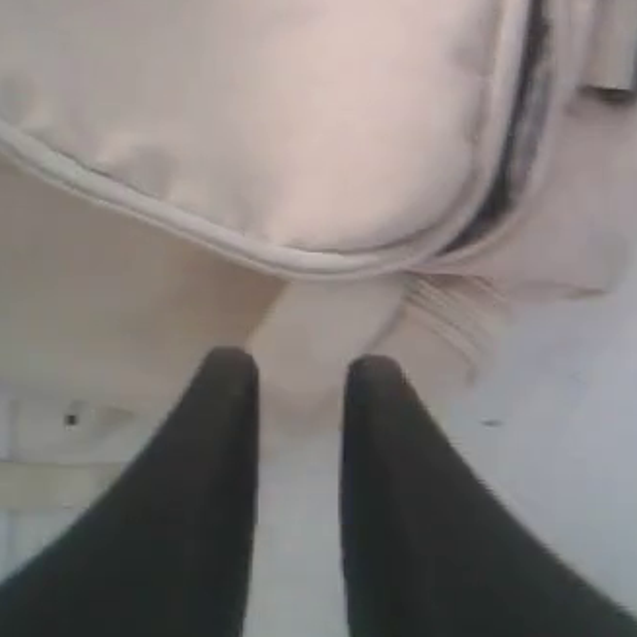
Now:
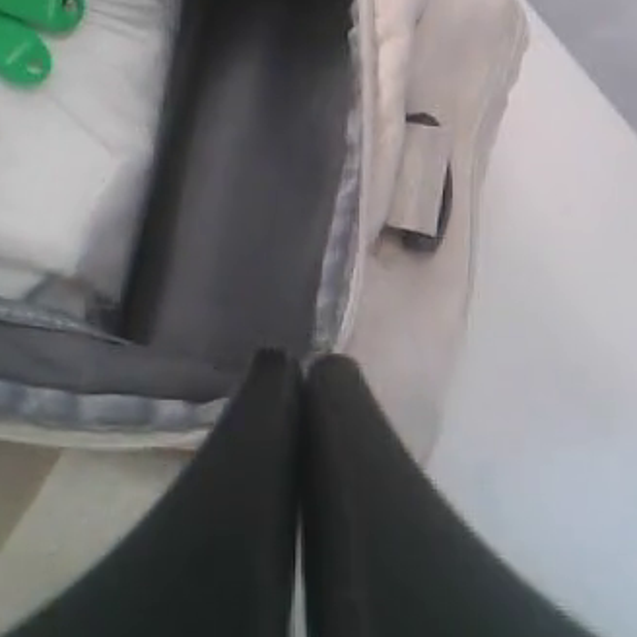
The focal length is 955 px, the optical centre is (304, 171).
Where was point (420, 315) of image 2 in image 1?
[616, 162]
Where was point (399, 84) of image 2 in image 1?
out of view
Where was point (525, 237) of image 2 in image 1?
out of view
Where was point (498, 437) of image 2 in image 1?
out of view
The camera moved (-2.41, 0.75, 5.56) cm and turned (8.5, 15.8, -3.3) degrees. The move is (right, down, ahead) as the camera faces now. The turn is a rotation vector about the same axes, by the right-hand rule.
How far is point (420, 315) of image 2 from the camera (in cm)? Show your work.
Match in image 1: (616, 162)
Lens distortion: small
Without the rotation = (616, 162) rotated by (-8.5, -15.8, 3.3) degrees = (340, 312)
Disparity in x = 340 - 420 = -80 px
Pixels from centre = 340 - 304 = 36 px
Depth = (focal length * move right - pixels from centre * move ahead) / disparity = (955 * (-2.41) - 36 * 5.56) / (-80) = (-2301.55 - 200.16) / (-80) = -2501.71 / (-80) = 31.3 cm
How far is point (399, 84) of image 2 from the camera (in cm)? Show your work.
Match in image 1: out of view, so can't triangulate
Estimated depth: about 31.9 cm
